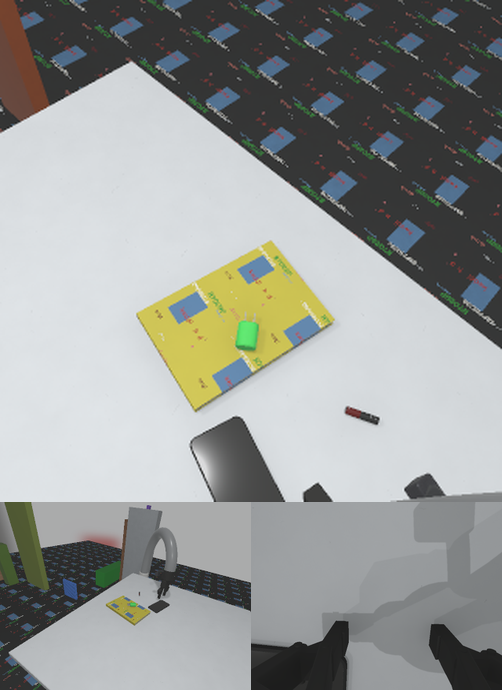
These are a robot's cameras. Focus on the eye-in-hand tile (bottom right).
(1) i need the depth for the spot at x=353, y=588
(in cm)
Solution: ~15.0 cm
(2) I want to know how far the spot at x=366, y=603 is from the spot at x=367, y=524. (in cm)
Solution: ~5.6 cm
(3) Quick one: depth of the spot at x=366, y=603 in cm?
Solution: ~15.3 cm
